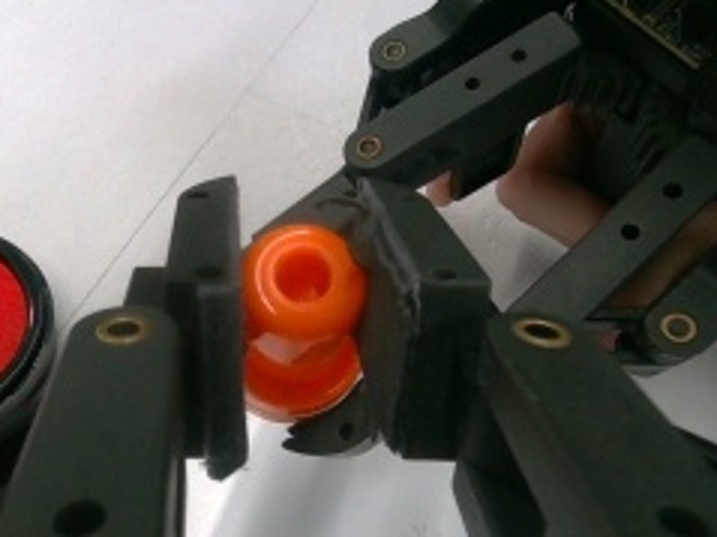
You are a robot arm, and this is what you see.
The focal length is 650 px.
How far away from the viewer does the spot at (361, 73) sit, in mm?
I'd estimate 292mm.
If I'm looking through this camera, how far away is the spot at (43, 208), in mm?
Its depth is about 203mm.
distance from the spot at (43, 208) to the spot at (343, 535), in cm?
Straight line: 13.9cm.
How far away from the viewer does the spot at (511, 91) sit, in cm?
Looks like 14.2cm.
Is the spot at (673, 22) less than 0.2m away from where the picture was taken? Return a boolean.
True
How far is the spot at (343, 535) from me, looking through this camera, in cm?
Estimated at 16.8cm.
